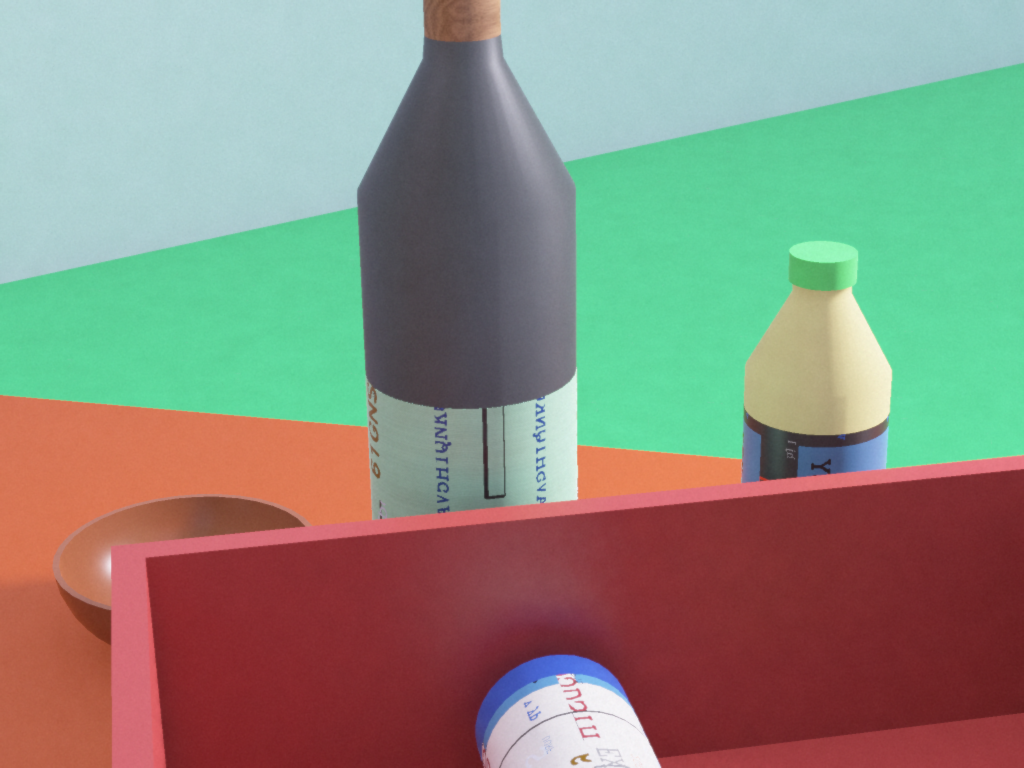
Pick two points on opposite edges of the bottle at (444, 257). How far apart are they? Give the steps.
Actual size ≈ 8.5 cm
Edge pixels: (360, 261), (575, 251)
Size in pixels = √((575 - 360)² + (261 - 251)²) = 215 px
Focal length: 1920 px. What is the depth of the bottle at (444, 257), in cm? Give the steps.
Distance from the camera = focal length × actual size / size in pixels = 1920 × 8.5 / 215 = 75.9 cm
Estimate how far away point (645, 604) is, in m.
0.773
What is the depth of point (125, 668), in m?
0.648
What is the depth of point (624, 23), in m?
4.004
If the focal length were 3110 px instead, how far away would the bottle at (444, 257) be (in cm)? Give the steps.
Distance from the camera = focal length × actual size / size in pixels = 3110 × 8.5 / 215 = 123.0 cm
